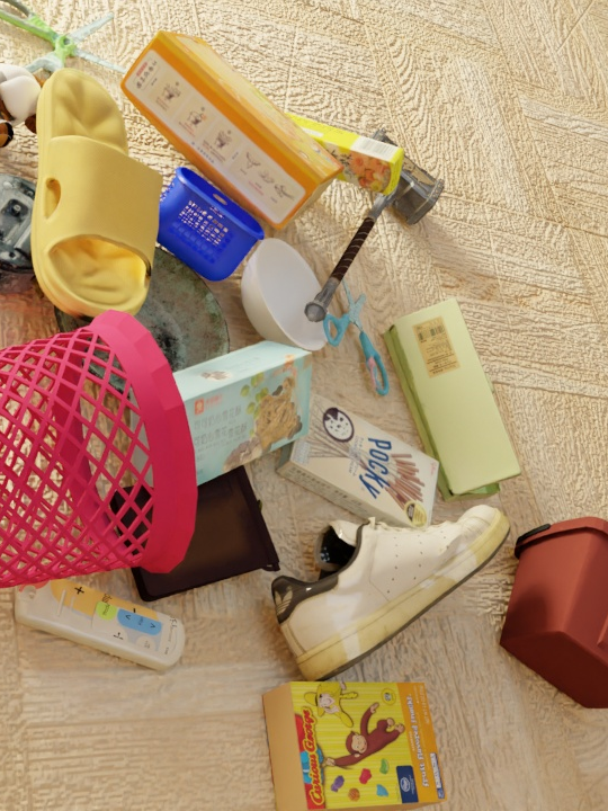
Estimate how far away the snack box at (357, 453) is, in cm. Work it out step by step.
Edge pixels: (286, 446), (431, 521)
Real span ≈ 14.5 cm
Span in pixels = √((431 − 286)² + (521 − 446)²) = 163 px
Focal length ≈ 1030 px
Distance = focal length × real span ÷ span in pixels = 1030 × 14.5 ÷ 163 = 91.6 cm
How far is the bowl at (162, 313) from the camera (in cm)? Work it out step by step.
Edge pixels: (60, 331), (177, 258)
Real span ≈ 11.4 cm
Span in pixels = √((177 − 60)² + (331 − 258)²) = 138 px
Distance = focal length × real span ÷ span in pixels = 1030 × 11.4 ÷ 138 = 85.1 cm
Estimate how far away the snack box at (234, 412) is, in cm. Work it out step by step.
Edge pixels: (188, 427), (311, 382)
Real span ≈ 10.4 cm
Span in pixels = √((311 − 188)² + (427 − 382)²) = 131 px
Distance = focal length × real span ÷ span in pixels = 1030 × 10.4 ÷ 131 = 81.8 cm
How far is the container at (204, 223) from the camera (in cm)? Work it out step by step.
Edge pixels: (162, 194), (244, 259)
Real span ≈ 9.2 cm
Span in pixels = √((244 − 162)² + (259 − 194)²) = 105 px
Distance = focal length × real span ÷ span in pixels = 1030 × 9.2 ÷ 105 = 90.2 cm
